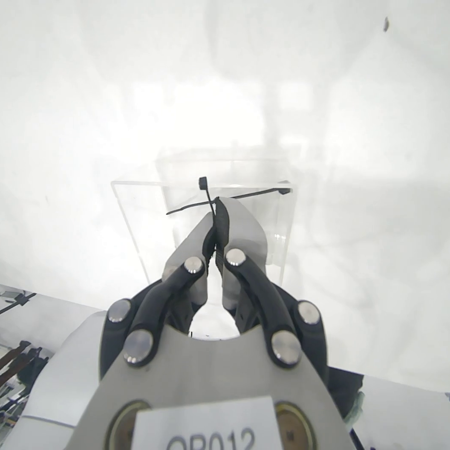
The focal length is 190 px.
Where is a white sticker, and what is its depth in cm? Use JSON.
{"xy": [245, 424], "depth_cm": 4.3}
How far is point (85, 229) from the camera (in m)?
0.187
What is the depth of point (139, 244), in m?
0.182
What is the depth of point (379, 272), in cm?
14.3
